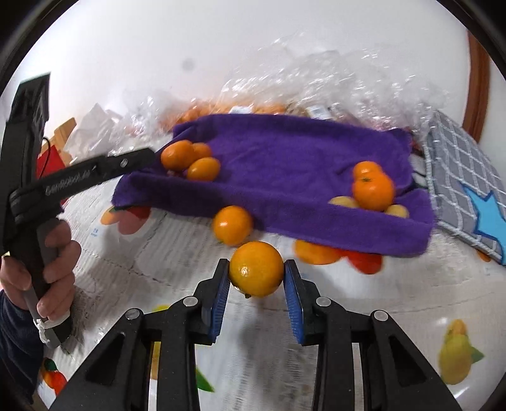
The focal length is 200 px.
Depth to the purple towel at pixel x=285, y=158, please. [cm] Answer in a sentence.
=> In this image, the depth of the purple towel at pixel x=285, y=158 is roughly 25.2 centimeters.
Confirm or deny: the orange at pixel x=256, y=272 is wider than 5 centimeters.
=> No
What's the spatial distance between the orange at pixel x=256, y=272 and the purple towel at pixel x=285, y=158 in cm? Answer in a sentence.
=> The segment joining the orange at pixel x=256, y=272 and the purple towel at pixel x=285, y=158 has a length of 18.7 centimeters.
